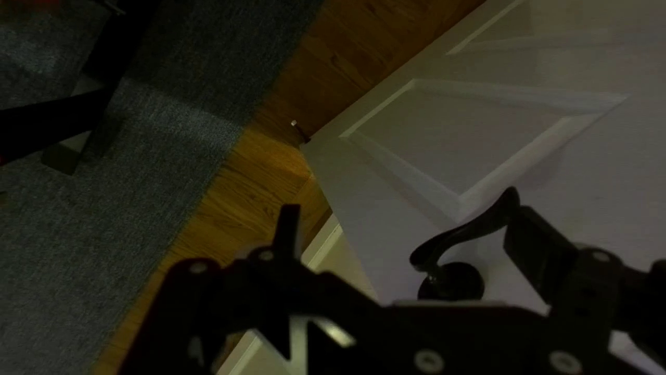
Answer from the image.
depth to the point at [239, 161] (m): 1.23
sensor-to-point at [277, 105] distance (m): 1.20
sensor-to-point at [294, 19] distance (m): 1.13
